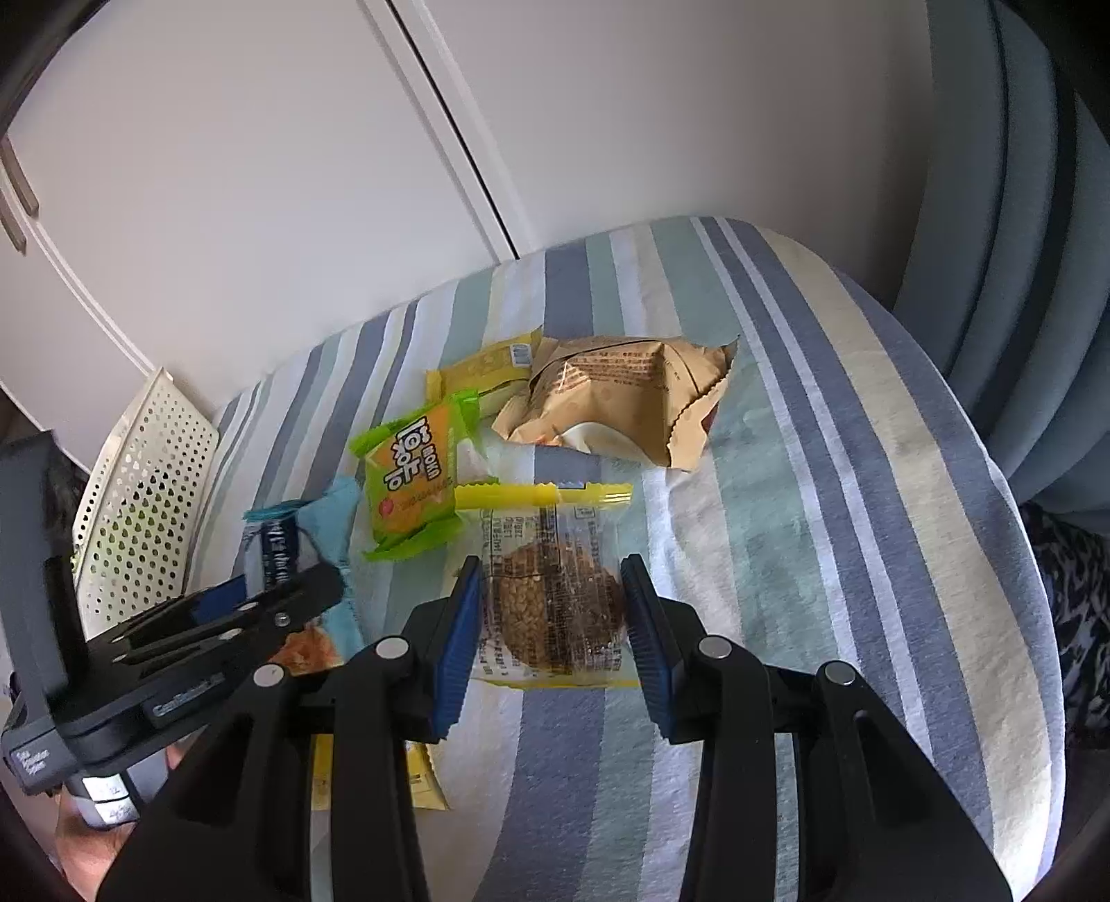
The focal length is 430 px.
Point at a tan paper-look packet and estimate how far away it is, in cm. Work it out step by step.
Position in the image: (637, 399)
Edges: (603, 455), (622, 337)
Apparent span = √((622 − 603)² + (455 − 337)²) = 120 px
Real span ≈ 5.2 cm
Depth = focal length × real span / apparent span = 430 × 5.2 / 120 = 18.6 cm
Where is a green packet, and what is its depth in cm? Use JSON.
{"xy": [417, 455], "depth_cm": 19.5}
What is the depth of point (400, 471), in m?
0.194
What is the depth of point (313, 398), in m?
0.310
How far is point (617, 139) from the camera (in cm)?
24.3
